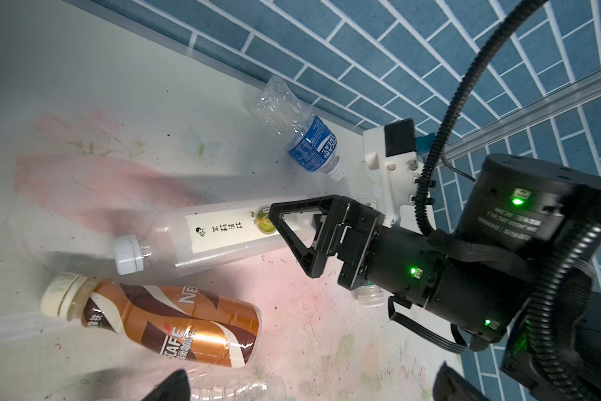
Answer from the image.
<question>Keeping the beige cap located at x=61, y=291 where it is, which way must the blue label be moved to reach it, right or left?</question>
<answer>left</answer>
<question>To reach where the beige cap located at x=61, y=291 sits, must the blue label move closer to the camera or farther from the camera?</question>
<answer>closer</answer>
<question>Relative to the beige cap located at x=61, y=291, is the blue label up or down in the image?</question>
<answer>up</answer>
